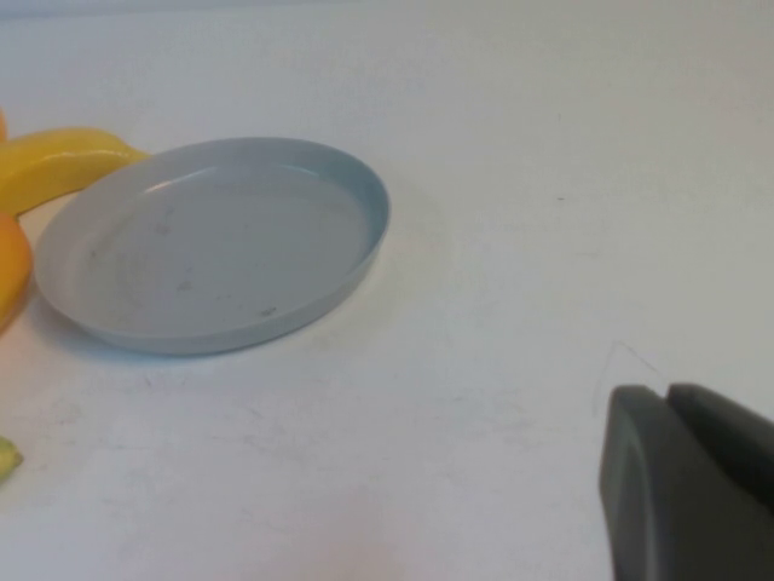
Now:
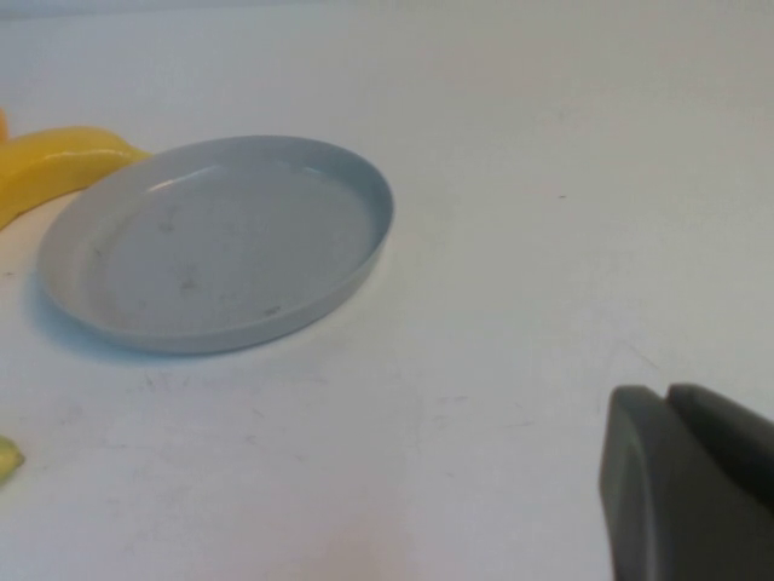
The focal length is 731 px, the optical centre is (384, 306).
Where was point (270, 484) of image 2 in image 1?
[267, 485]
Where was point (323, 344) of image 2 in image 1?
[320, 345]
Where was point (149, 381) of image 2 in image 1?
[146, 382]
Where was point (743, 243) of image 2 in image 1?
[737, 245]
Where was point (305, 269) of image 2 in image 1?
[302, 270]
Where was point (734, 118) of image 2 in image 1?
[729, 119]
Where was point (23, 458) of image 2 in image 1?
[21, 458]
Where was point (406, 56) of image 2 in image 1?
[403, 57]
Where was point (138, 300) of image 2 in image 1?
[135, 301]
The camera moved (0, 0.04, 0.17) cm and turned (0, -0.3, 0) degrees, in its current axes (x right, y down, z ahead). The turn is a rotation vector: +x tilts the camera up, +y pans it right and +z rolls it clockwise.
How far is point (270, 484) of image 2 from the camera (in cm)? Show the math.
Same point in image 1: (267, 485)
Lens distortion: small
With the camera's turn undone = (267, 485) rotated by (0, 0.3, 0) degrees = (271, 485)
Shift in x = 271 - 270 = 1 px, too small to triangulate
Depth by eye ≈ 29.0 cm
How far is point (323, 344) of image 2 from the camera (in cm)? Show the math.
Same point in image 1: (320, 345)
Lens distortion: small
With the camera's turn undone = (320, 345) rotated by (0, 0.3, 0) degrees = (324, 345)
Shift in x = 324 - 323 = 1 px, too small to triangulate
Depth by eye ≈ 35.3 cm
